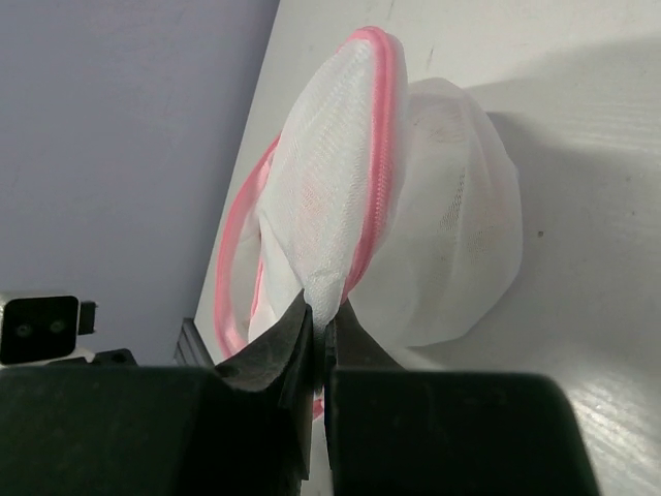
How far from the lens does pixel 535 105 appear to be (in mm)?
211

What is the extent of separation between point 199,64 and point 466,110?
0.526 meters

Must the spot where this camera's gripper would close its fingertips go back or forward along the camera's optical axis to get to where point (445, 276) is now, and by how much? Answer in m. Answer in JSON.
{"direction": "forward", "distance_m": 0.025}

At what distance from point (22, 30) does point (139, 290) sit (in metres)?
0.365

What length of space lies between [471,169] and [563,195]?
57mm

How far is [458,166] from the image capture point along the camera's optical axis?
6.54 inches

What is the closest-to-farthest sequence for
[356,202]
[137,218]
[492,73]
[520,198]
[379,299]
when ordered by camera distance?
1. [356,202]
2. [379,299]
3. [520,198]
4. [492,73]
5. [137,218]

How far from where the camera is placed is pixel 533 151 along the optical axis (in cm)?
20.8

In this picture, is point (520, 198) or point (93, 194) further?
point (93, 194)

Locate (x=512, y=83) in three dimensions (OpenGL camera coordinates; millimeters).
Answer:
(98, 91, -226)

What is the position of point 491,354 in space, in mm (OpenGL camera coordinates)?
(79, -56, -209)

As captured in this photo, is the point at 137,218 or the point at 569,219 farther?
the point at 137,218

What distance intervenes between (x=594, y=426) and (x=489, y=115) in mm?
167

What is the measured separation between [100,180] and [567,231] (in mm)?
583

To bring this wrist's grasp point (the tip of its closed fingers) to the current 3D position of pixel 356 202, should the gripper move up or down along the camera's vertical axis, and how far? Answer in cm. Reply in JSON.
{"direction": "up", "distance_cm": 3.0}

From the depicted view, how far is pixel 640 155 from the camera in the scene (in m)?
0.167

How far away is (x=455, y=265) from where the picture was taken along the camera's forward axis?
173mm

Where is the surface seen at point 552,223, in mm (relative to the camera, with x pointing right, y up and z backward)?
(102, 11, -194)

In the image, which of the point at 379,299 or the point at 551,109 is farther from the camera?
the point at 551,109

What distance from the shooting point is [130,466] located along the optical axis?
1.15 inches

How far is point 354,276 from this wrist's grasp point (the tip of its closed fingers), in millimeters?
43

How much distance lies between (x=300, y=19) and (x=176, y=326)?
50.0cm

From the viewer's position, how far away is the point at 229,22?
59.4 cm

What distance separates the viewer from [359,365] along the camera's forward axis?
78 mm

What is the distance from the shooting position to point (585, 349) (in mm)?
173

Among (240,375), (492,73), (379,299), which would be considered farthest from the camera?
(492,73)

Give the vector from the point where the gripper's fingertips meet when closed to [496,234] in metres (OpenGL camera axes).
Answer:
(0.076, 0.024, -0.032)
